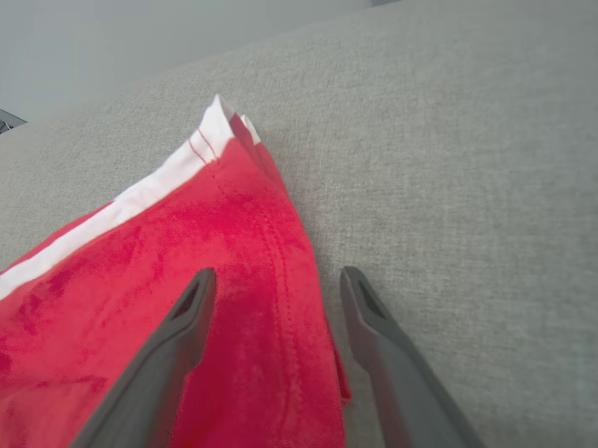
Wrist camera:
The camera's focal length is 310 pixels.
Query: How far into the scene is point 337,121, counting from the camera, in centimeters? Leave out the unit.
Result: 15.4
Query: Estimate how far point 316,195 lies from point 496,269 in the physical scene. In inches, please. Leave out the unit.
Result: 3.0
